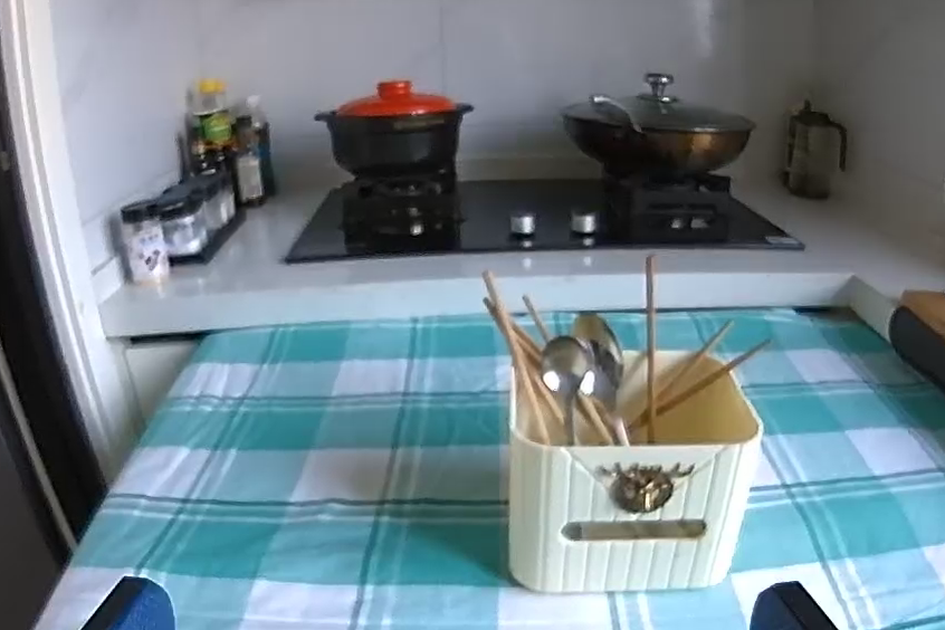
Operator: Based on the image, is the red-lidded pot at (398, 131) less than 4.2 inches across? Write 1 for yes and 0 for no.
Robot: 0
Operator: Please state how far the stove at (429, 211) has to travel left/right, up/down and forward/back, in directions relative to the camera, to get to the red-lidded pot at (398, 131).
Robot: Left: 2 inches, then up: 4 inches, then back: 3 inches
